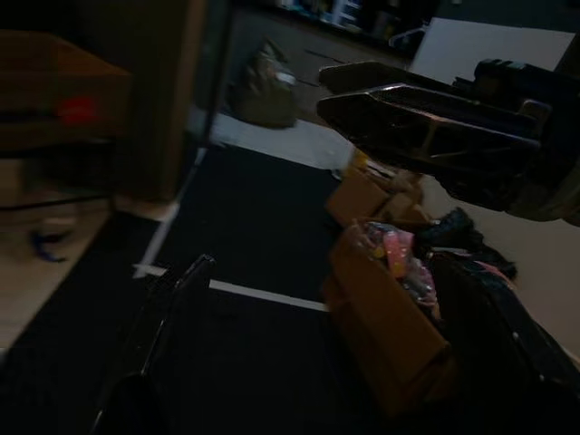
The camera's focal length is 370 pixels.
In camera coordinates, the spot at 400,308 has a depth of 950 millimeters.
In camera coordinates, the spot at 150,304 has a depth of 81 millimeters.
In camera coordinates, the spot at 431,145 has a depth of 123 millimeters.
